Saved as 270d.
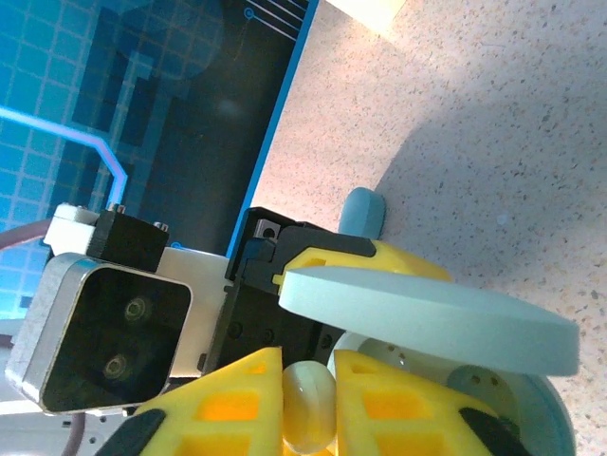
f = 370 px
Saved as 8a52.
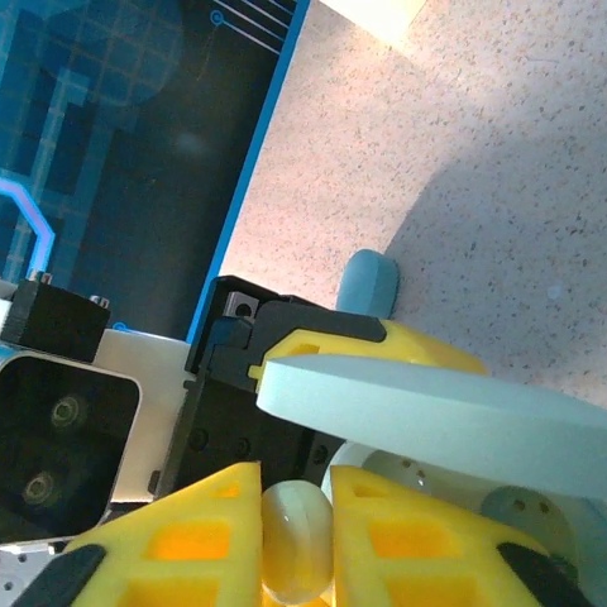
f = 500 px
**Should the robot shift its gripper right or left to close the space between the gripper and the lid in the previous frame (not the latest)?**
right

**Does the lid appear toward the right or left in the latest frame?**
right

